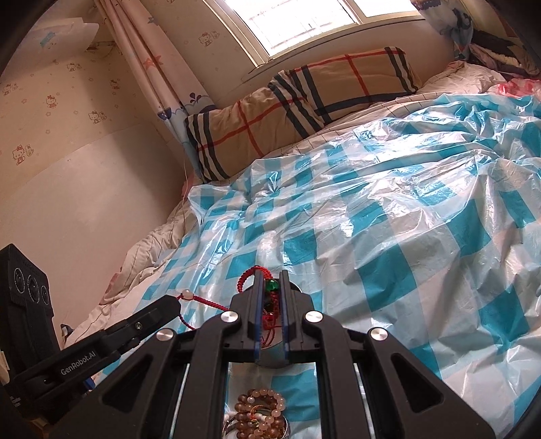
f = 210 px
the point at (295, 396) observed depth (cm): 14.7
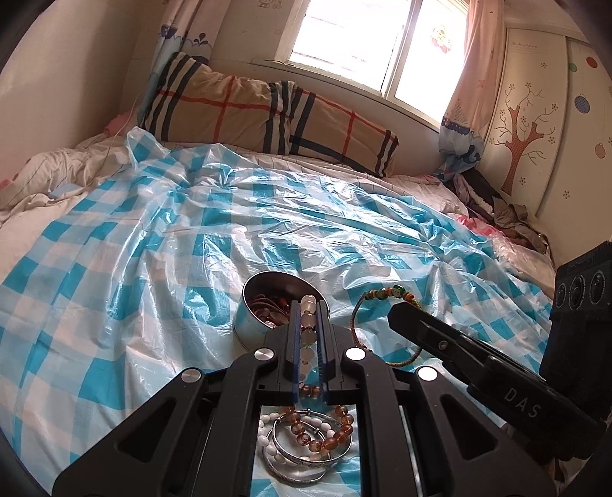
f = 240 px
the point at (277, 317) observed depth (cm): 26.7
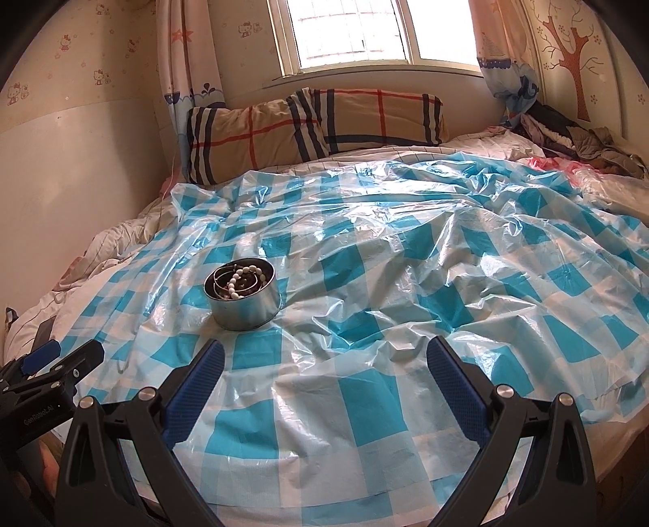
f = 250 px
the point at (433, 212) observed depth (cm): 42.1
